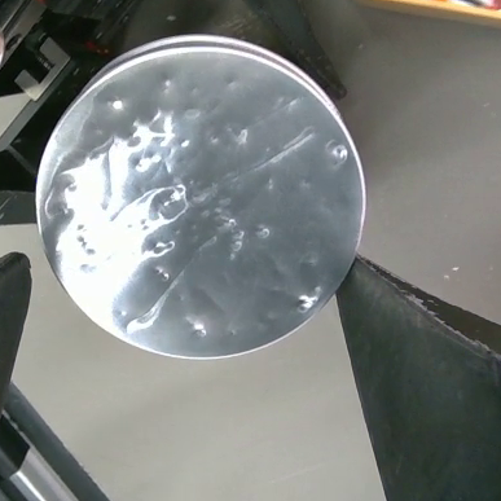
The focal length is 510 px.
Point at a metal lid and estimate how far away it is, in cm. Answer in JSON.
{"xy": [202, 185], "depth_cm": 12.9}
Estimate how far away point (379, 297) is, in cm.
11.5
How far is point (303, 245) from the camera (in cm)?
13.1
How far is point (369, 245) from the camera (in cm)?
23.4
